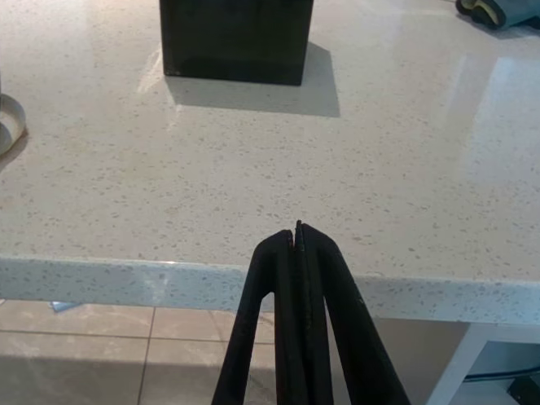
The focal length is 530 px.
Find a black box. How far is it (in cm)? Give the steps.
Position in the image: (234, 12)
Endpoints: (161, 27), (309, 27)
Span in the image = 309 - 161 = 148 px
Actual span ≈ 12.4 cm
Depth = focal length * actual span / span in the image = 530 * 12.4 / 148 = 44.4 cm
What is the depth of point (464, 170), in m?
0.387
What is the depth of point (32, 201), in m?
0.335
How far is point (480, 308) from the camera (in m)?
0.325
